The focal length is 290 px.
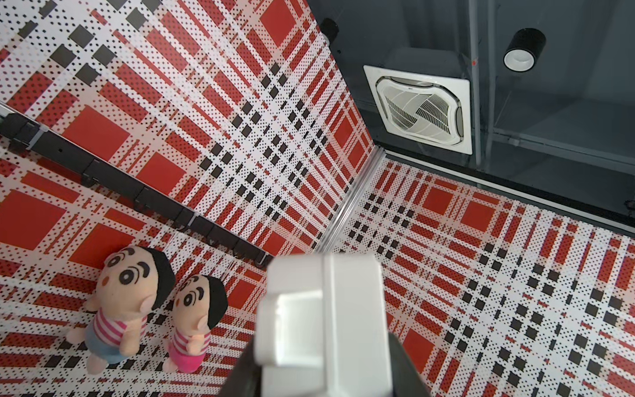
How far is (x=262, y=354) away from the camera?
0.230 feet

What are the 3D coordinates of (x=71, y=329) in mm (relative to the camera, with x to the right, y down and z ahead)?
(-436, 216, 540)

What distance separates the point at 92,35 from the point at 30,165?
0.616 feet

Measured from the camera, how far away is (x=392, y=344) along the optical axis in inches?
3.43

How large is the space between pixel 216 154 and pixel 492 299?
720 millimetres

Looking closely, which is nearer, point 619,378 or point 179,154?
point 179,154

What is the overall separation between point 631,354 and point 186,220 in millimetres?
904

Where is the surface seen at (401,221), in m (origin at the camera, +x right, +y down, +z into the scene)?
(0.261, 0.064, 0.919)

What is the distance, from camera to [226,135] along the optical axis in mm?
600

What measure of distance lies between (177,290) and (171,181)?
246 millimetres

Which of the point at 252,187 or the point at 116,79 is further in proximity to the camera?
the point at 252,187

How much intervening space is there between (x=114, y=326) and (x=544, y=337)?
847 mm

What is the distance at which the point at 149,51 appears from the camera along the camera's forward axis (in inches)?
17.83

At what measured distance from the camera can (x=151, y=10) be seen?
43.5 cm

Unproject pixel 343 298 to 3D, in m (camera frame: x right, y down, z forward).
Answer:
(0.007, 0.023, 0.076)

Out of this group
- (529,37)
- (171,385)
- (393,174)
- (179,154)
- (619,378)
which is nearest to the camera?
(179,154)

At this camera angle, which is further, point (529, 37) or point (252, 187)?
point (529, 37)

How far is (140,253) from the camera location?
50.6cm

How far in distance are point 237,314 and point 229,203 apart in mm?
326

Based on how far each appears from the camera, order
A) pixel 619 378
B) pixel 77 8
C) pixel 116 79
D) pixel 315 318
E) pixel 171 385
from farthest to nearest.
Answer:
pixel 171 385 → pixel 619 378 → pixel 116 79 → pixel 77 8 → pixel 315 318

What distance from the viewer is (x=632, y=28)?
198.1cm

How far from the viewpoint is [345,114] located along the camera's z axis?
855 millimetres

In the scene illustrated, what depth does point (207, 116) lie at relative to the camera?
1.827 ft
